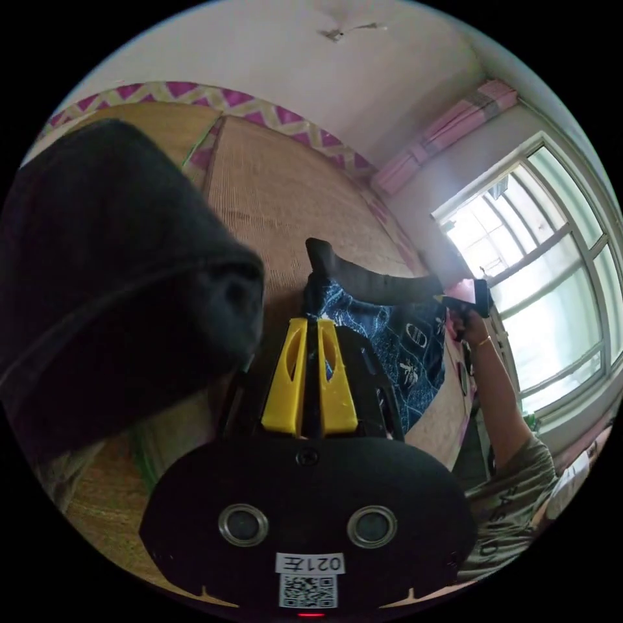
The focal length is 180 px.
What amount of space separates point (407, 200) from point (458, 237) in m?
0.67

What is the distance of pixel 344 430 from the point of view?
6.0cm

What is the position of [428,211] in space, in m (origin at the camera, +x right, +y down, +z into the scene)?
(1.168, -1.087, 1.496)

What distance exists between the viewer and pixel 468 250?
138.2 cm

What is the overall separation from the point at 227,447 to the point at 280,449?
1.8cm

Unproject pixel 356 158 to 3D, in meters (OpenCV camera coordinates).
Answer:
(0.426, -1.639, 1.457)

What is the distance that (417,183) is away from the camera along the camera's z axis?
1.49 metres

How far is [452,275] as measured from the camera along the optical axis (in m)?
1.43

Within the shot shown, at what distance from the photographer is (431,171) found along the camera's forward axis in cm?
134.3

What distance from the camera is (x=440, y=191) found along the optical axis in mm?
1356

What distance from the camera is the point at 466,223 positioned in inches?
51.68

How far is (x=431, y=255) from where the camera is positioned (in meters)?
1.54

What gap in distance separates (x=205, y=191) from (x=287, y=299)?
0.31 m

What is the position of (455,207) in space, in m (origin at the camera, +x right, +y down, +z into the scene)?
(1.383, -1.073, 1.302)

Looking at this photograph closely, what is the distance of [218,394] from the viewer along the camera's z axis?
0.576 ft
